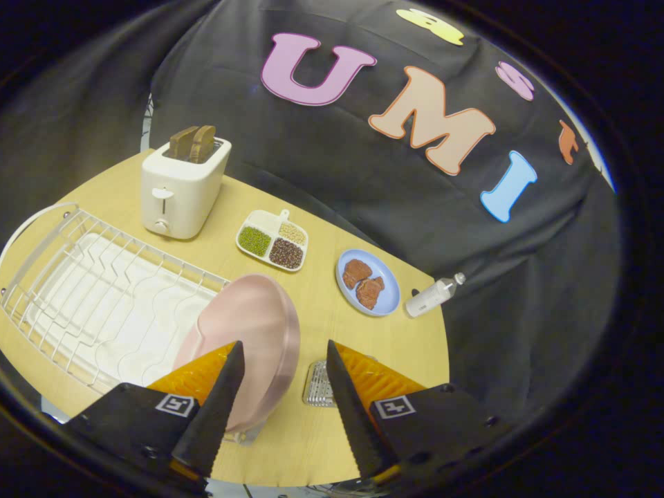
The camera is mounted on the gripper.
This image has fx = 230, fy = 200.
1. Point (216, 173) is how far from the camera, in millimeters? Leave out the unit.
394
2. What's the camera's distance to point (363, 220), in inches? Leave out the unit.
33.3
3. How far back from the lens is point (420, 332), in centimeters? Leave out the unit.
59.7
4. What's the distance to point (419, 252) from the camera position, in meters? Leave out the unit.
0.887
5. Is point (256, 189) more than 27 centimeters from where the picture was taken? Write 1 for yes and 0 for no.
1
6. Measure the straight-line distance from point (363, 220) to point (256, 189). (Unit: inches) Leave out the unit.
16.1
